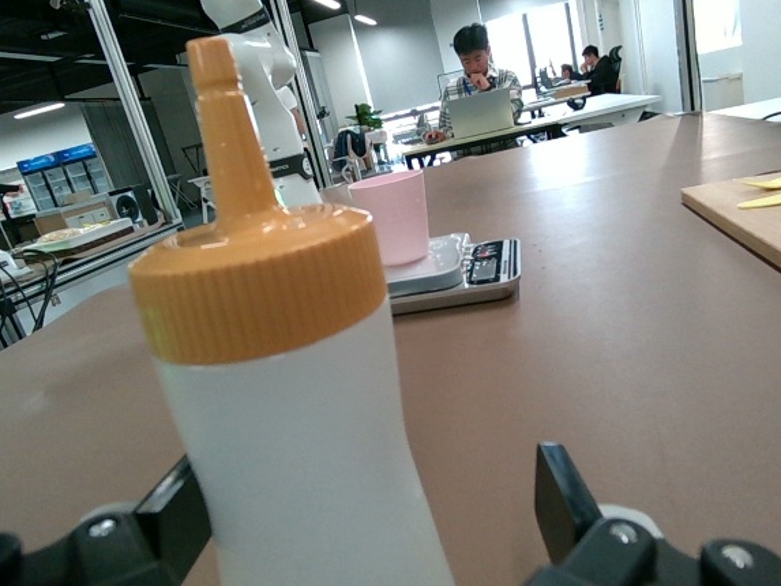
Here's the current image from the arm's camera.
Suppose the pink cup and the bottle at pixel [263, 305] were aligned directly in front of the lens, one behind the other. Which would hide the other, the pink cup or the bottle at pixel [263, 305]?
the bottle
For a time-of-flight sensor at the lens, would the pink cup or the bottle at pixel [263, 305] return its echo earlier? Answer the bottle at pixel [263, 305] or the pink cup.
the bottle
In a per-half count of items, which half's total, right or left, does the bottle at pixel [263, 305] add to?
left
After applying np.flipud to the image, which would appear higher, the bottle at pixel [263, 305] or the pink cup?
the bottle
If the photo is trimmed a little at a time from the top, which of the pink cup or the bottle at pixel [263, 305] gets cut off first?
the pink cup
